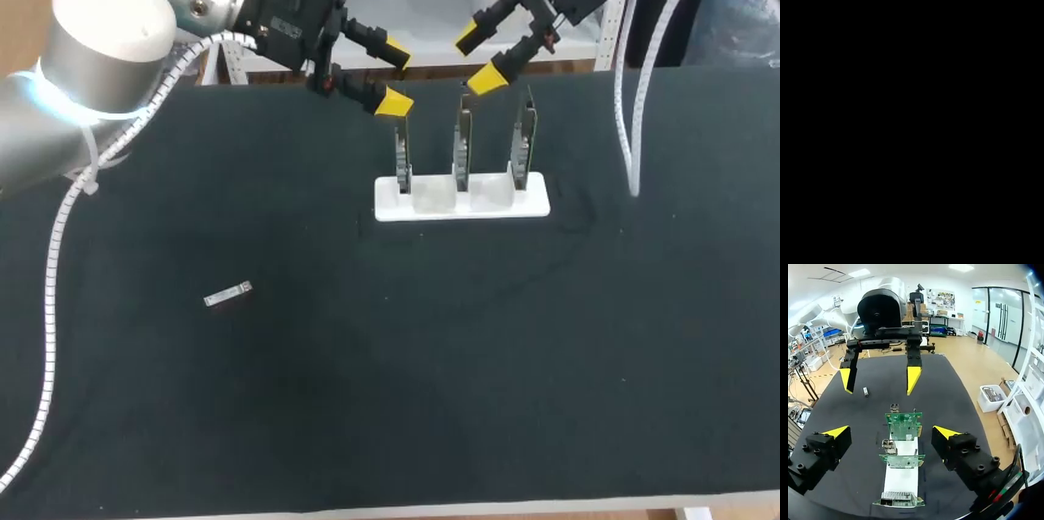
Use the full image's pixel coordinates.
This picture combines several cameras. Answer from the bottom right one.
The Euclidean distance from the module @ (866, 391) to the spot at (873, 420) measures 5.8 inches.
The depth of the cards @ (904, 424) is 8.5 inches.
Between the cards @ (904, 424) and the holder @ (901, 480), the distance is 5.6 inches.
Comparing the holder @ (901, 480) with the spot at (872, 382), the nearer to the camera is the holder @ (901, 480).
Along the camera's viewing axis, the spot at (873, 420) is 13.5 inches out.
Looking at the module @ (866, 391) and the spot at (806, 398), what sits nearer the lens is the module @ (866, 391).
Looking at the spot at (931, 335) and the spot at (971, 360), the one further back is the spot at (931, 335).
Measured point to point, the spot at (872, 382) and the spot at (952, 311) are 177.5 inches apart.
